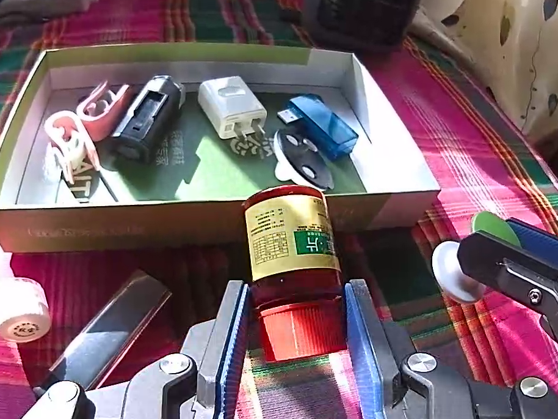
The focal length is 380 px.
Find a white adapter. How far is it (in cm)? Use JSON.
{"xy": [228, 102], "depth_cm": 23.1}
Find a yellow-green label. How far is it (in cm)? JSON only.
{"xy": [289, 232], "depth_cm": 11.9}
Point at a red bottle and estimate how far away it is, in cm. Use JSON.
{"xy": [296, 279], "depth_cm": 11.3}
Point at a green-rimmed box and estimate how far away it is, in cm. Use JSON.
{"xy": [184, 215], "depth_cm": 16.2}
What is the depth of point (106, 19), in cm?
32.0
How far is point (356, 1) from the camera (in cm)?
33.3
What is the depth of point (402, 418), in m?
0.066
